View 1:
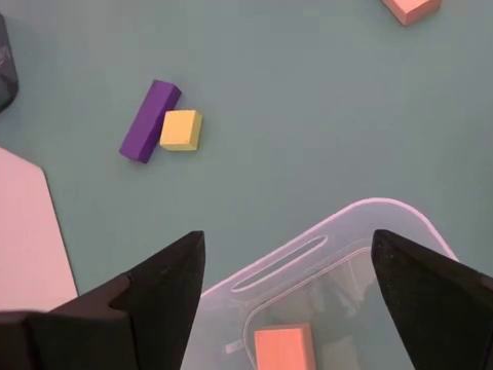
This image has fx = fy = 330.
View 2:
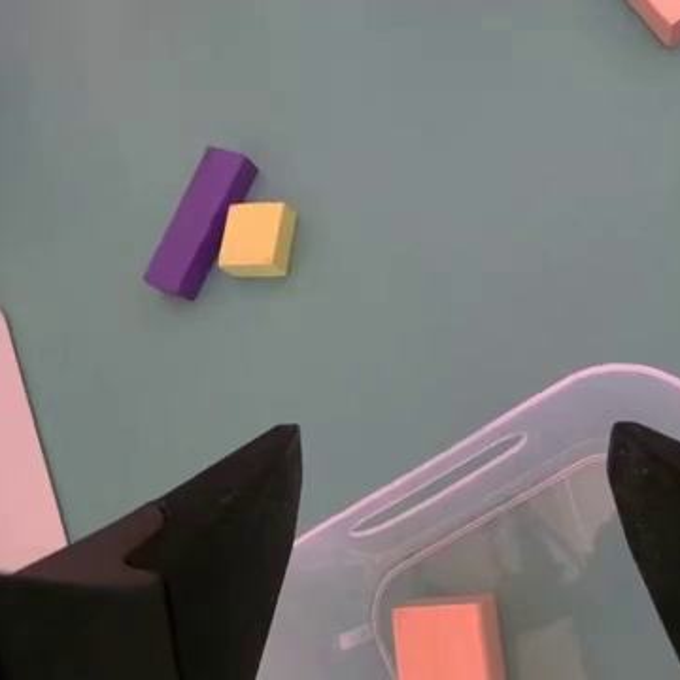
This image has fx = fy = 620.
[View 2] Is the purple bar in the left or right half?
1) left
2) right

1) left

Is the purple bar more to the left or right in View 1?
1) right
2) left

2) left

